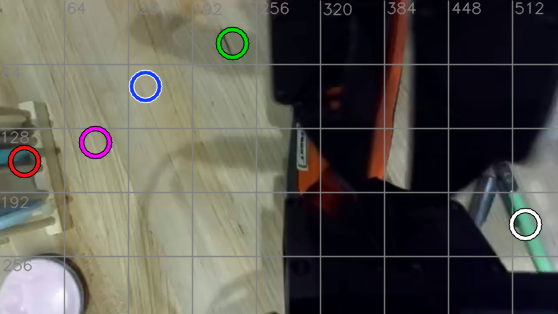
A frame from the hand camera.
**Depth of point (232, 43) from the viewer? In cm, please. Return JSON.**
{"answer_cm": 29.8}

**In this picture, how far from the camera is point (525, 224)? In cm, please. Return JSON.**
{"answer_cm": 27.5}

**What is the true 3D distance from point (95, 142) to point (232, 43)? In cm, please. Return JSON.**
{"answer_cm": 16.3}

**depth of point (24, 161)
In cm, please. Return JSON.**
{"answer_cm": 28.2}

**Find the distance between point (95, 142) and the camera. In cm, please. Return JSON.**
{"answer_cm": 30.7}

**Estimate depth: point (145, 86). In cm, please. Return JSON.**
{"answer_cm": 30.4}

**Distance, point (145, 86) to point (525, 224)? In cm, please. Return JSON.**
{"answer_cm": 36.6}

